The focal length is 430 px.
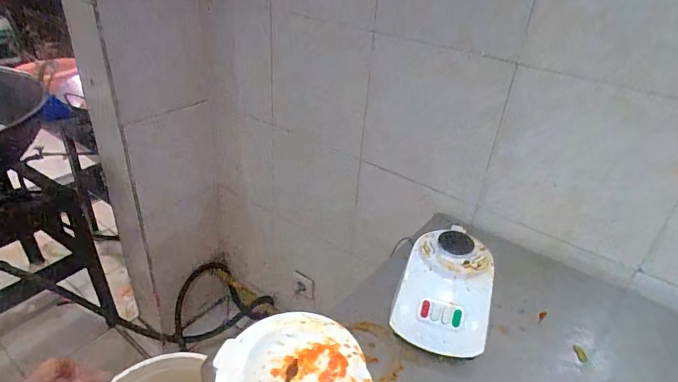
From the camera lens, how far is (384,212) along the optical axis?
110.2 cm

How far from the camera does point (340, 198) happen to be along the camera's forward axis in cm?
123.1

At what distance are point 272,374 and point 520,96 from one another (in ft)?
2.224

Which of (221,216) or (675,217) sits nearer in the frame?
(675,217)

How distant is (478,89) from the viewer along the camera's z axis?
818 mm

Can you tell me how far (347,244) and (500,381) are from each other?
69.7cm

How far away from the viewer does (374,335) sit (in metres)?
0.662

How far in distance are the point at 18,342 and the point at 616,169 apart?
80.13 inches

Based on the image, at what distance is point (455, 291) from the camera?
2.041 ft

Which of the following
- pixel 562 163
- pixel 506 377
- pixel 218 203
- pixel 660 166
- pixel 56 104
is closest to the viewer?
pixel 506 377

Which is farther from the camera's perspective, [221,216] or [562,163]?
[221,216]

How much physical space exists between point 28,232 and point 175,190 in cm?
74.1

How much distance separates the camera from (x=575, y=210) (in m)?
0.824

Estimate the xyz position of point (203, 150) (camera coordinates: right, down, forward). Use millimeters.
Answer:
(-402, -120, 1265)

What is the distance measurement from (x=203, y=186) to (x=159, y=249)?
32.4cm

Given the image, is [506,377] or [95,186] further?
[95,186]

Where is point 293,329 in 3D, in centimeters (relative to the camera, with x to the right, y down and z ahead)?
(-3.9, 11.9, 36.7)

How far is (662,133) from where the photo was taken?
0.681 metres

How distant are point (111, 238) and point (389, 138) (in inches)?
67.00

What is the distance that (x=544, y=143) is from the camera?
2.672 ft

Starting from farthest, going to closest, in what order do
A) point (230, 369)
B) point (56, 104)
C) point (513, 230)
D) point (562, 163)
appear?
point (56, 104)
point (513, 230)
point (562, 163)
point (230, 369)

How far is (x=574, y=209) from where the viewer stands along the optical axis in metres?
0.826

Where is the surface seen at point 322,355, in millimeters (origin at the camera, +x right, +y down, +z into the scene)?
(-14, 134, 349)
